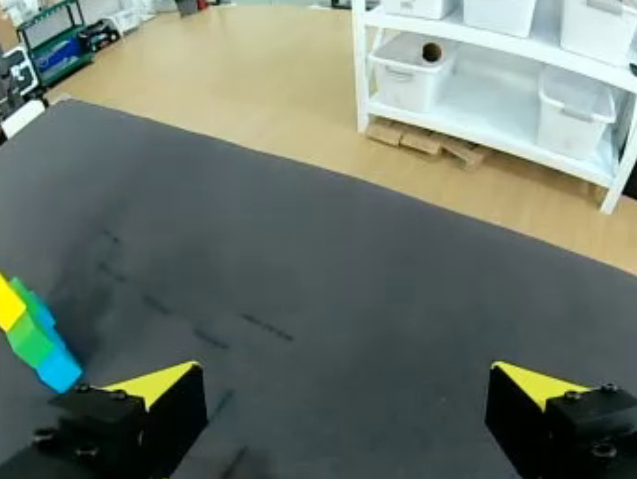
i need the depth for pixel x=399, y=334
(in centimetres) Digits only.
28.2

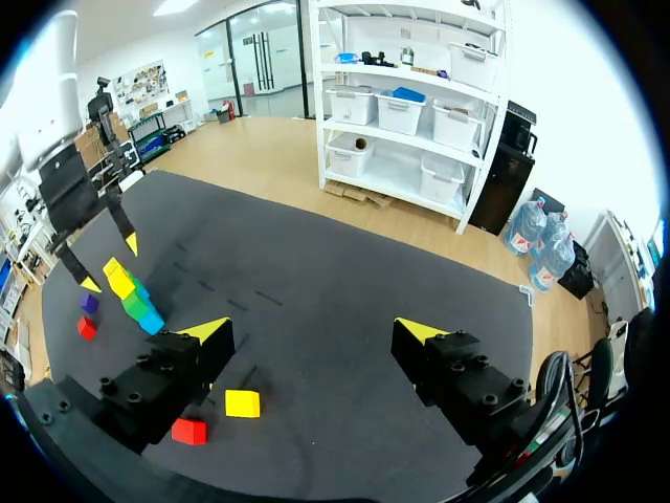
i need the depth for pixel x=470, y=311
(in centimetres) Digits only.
25.6

